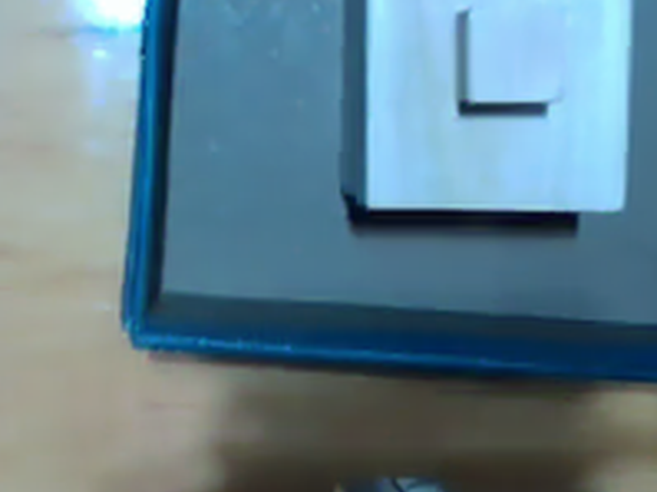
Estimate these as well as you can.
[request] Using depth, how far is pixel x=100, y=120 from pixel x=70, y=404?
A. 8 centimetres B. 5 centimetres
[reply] A
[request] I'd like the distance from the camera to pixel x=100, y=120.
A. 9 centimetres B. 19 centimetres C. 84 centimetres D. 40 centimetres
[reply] D
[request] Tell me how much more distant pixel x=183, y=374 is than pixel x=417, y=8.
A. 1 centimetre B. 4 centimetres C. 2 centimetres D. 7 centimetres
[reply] D
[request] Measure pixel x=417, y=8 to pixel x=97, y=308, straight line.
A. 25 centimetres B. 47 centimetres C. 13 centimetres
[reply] C
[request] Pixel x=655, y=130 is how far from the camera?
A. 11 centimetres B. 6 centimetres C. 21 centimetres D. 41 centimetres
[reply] D
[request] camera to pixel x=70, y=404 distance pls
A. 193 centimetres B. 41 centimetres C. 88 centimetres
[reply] B
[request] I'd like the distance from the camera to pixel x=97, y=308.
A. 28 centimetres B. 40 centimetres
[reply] B
